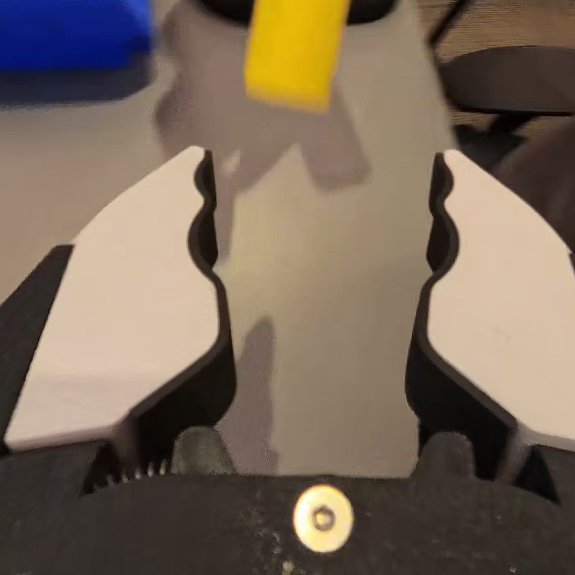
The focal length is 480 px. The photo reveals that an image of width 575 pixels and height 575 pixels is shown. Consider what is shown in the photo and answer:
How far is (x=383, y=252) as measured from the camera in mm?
357

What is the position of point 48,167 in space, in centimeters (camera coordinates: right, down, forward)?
(-15.3, -8.1, 31.4)

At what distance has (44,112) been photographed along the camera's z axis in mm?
315

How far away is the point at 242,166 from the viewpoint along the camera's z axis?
340mm

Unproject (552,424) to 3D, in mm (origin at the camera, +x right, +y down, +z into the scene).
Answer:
(35, 17, 65)

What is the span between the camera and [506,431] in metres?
0.066

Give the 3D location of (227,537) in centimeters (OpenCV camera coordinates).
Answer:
(-0.5, 2.3, 5.5)

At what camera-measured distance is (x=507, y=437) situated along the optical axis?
0.066m

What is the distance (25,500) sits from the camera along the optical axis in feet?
0.207

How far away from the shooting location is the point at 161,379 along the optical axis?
7.3 cm

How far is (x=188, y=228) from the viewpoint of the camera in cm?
9.6

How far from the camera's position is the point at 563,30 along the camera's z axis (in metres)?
1.282
